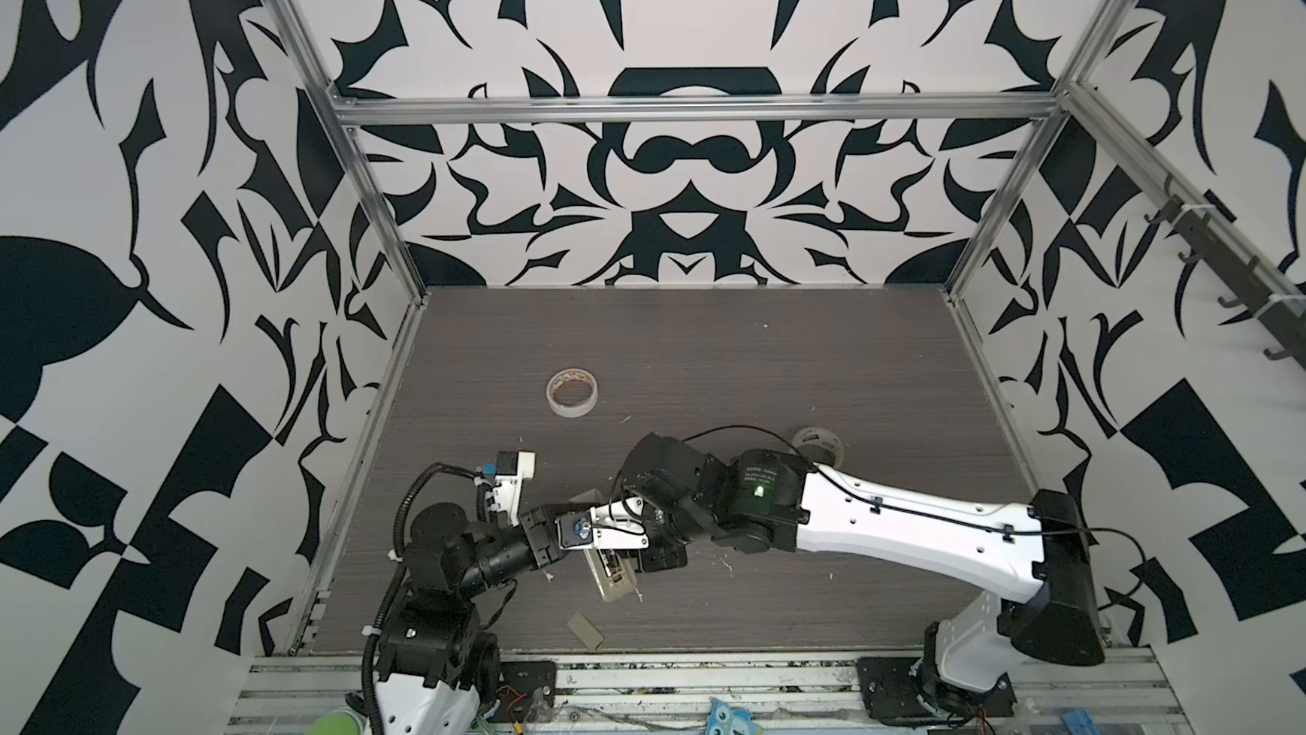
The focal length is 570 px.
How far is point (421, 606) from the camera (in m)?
0.601
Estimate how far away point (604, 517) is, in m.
0.570
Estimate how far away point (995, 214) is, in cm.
110.2
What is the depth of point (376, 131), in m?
0.992
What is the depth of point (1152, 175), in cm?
75.1
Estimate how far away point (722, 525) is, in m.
0.505
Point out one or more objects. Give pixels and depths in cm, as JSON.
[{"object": "grey battery cover", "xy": [577, 623], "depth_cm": 81.1}, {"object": "white masking tape roll", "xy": [571, 392], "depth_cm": 105.2}, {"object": "blue tape piece", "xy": [1080, 724], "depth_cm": 71.4}]
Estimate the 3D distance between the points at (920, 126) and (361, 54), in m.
0.929
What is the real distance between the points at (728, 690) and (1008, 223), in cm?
97.2
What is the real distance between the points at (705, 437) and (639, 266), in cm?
68.0
